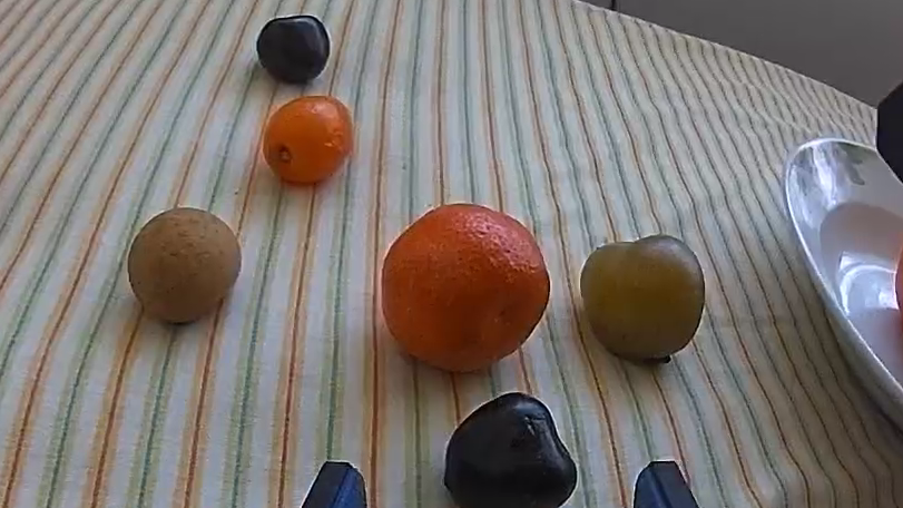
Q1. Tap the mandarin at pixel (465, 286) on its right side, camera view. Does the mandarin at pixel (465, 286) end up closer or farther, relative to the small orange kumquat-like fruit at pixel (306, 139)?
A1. closer

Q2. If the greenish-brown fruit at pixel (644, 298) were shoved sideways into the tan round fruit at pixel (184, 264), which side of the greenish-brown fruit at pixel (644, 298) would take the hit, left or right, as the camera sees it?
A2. left

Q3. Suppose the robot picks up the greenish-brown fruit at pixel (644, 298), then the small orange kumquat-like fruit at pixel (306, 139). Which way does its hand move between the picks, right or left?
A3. left

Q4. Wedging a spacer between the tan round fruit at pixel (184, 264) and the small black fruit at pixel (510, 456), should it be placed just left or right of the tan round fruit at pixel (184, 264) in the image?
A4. right

